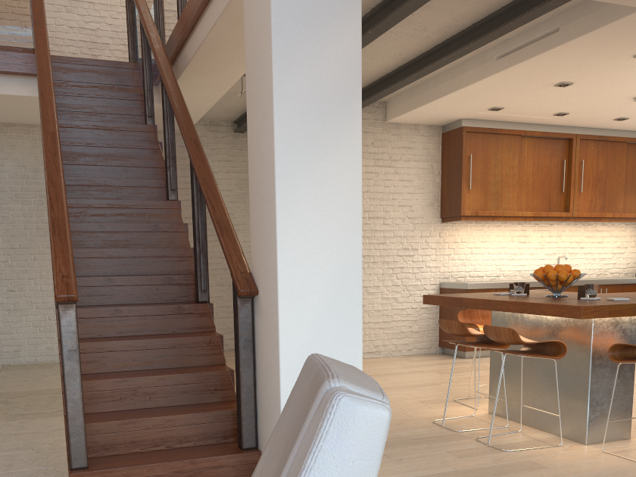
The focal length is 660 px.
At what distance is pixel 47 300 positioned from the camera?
8.19 m

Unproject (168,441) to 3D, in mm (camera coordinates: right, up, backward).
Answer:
(-833, -1110, -3521)

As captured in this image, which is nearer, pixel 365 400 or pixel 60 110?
pixel 365 400

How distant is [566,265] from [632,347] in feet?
2.71

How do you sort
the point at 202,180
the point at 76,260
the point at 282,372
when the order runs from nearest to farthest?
1. the point at 282,372
2. the point at 202,180
3. the point at 76,260

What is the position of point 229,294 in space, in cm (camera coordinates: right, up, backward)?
(-51, -32, -380)

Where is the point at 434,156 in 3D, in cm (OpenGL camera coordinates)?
(143, 98, -850)

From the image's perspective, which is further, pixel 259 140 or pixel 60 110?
pixel 60 110

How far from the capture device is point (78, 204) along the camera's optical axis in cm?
508

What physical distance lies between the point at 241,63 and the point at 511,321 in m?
3.16

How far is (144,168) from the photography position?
5770 millimetres

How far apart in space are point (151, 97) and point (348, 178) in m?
3.52

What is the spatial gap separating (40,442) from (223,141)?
5.53 m

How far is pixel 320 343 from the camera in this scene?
324 cm

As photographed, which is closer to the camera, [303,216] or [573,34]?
[303,216]

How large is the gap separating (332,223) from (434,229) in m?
5.37

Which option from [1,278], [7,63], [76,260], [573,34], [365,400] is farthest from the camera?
[1,278]

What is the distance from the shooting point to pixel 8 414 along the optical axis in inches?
203

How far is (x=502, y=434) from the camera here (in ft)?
14.2

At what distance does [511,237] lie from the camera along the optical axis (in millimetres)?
8902

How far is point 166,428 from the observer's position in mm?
3520

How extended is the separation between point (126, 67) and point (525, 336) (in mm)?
4888

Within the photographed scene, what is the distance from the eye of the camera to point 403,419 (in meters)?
4.83
